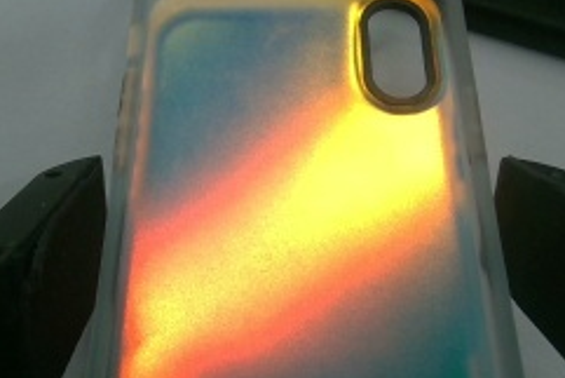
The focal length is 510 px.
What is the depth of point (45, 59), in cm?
12.2
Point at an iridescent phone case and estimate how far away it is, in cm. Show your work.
Location: (303, 339)
Edge pixels: (111, 208), (491, 208)
Size in the image = 491 - 111 = 380 px
Actual size: about 6.4 cm
Distance from the camera = focal length * actual size / size in the image = 510 * 6.4 / 380 = 8.6 cm
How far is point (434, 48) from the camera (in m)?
0.095
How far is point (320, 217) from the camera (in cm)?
8.6
